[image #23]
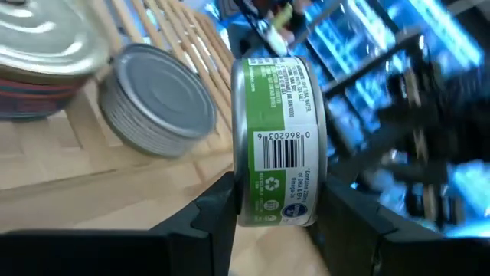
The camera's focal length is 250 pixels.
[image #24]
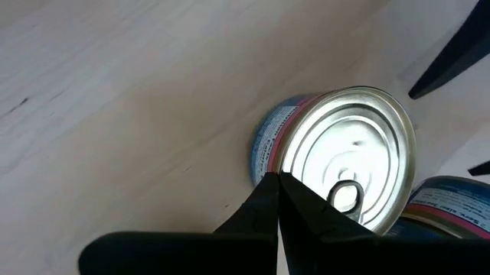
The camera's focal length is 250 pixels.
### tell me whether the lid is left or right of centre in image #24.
Right

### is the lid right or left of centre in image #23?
Left

